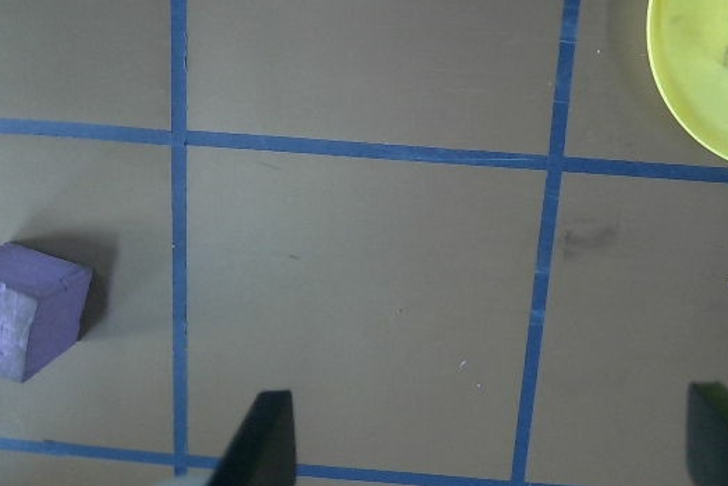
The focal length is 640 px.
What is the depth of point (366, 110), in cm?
41.0
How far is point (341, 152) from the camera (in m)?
0.42
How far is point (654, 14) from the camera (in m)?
0.38
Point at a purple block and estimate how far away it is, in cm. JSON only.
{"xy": [36, 290], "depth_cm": 39.2}
